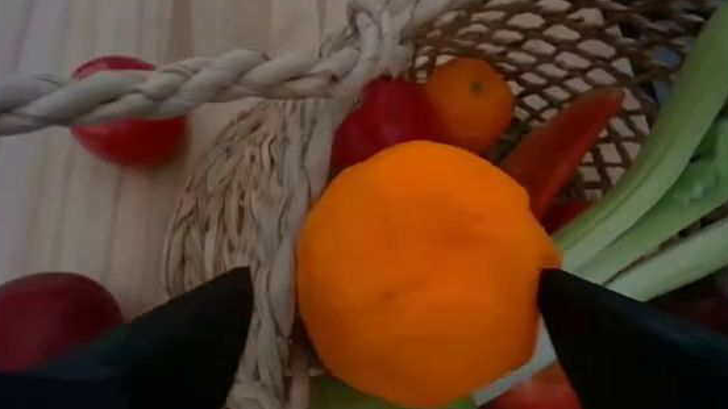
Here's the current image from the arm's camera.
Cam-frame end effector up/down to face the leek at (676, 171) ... Up
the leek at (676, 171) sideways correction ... 0.124 m to the right
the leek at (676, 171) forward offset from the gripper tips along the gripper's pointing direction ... 0.083 m
